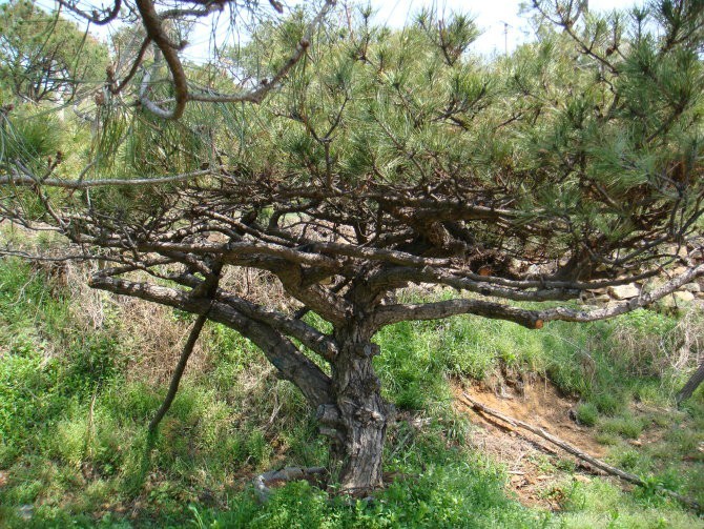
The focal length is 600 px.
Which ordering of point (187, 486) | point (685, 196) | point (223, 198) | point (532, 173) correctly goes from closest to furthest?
point (685, 196), point (532, 173), point (223, 198), point (187, 486)

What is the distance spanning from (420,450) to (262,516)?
1.86m

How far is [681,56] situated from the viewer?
1813 mm

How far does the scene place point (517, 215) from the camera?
7.56 feet

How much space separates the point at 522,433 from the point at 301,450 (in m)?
1.90

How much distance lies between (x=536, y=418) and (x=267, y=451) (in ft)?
8.04

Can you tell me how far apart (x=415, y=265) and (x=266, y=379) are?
2.75 m

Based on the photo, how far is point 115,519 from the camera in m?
3.77

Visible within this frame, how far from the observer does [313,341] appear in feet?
11.0

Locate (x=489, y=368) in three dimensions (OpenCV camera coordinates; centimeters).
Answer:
(127, 96, 554)

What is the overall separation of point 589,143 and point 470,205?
2.07 ft

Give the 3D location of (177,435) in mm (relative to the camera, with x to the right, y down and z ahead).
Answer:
(-1341, 1312, 4582)

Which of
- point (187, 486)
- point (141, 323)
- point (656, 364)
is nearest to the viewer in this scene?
point (187, 486)

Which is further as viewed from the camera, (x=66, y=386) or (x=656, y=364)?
(x=656, y=364)

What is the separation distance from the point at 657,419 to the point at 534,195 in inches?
161

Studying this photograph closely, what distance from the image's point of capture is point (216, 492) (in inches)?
160

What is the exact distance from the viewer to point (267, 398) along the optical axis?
5.01 metres

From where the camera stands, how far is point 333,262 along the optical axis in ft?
9.39

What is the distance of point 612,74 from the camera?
2387mm

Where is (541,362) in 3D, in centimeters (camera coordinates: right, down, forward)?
(185, 95, 583)

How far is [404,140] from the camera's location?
88.0 inches

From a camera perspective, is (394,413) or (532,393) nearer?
(394,413)

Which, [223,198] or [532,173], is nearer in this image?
[532,173]
